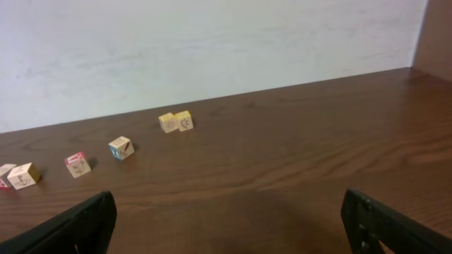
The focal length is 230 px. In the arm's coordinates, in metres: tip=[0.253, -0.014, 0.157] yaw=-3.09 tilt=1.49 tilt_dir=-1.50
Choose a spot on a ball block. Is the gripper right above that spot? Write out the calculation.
Ball block: pixel (121, 147)
Where the gripper would land: below the picture
Error right in the picture: about -0.211 m
Error up in the picture: about 0.274 m
Picture right, in the arm's axes = (cos(yaw), sin(yaw)) = (cos(-3.09), sin(-3.09)) = (-0.999, -0.052)
Picture up, in the arm's axes = (-sin(yaw), cos(yaw)) = (0.052, -0.999)
Move = error right * picture right + error up * picture up = -0.211 * (-0.999, -0.052) + 0.274 * (0.052, -0.999) = (0.225, -0.263) m
New position = tip + move = (0.253, -0.014) + (0.225, -0.263) = (0.478, -0.277) m
Distance to move = sqrt(0.225^2 + (-0.263)^2) = 0.346 m
Lined up (within 0.02 m)? 0.346 >= 0.02, so no
